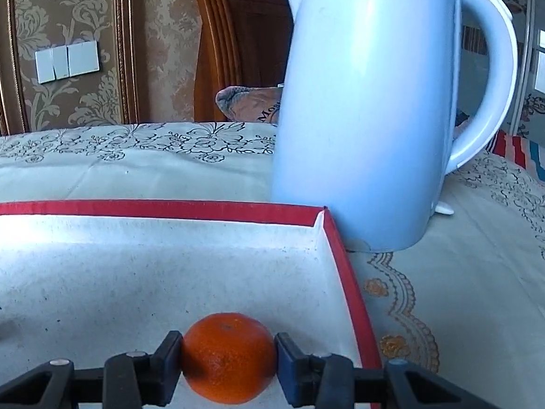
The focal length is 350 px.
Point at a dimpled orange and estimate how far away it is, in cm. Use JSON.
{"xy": [228, 356], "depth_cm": 11.9}
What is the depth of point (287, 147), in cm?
26.3
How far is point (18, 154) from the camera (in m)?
0.429
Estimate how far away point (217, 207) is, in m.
0.231
